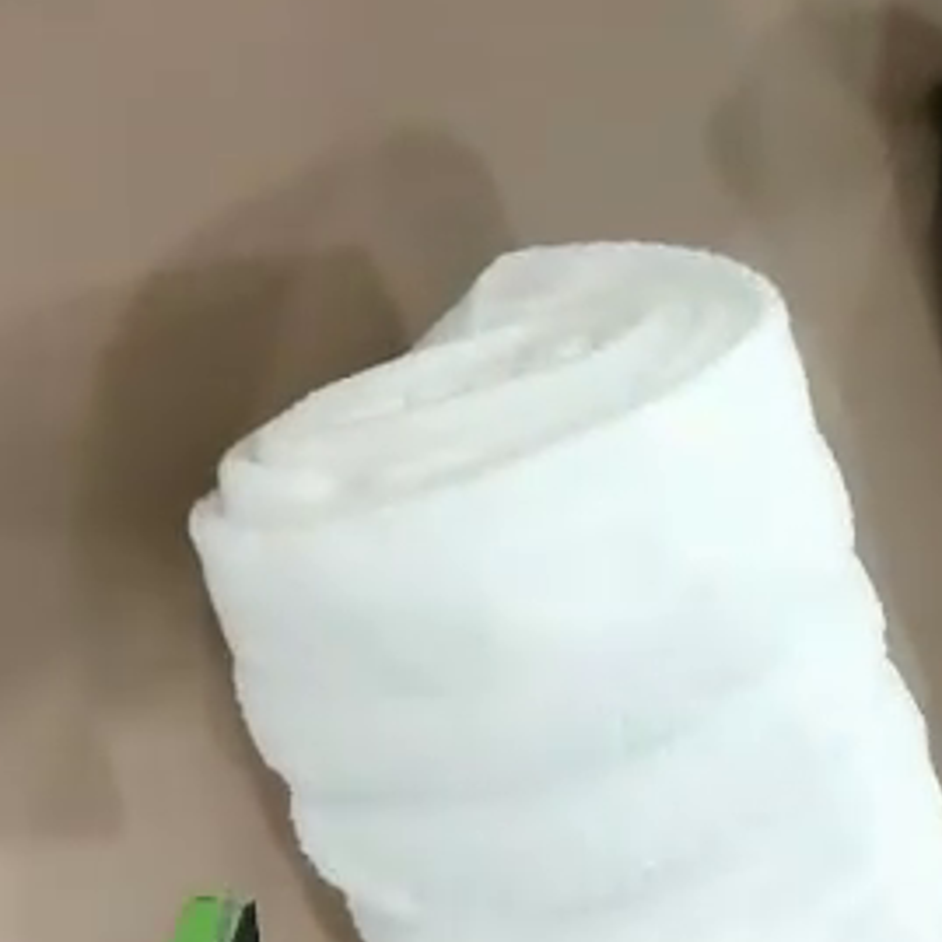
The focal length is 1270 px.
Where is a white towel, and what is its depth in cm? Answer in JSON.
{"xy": [604, 761], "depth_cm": 14.8}
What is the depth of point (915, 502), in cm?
28.2
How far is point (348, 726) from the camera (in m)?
0.155
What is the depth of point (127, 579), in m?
0.176
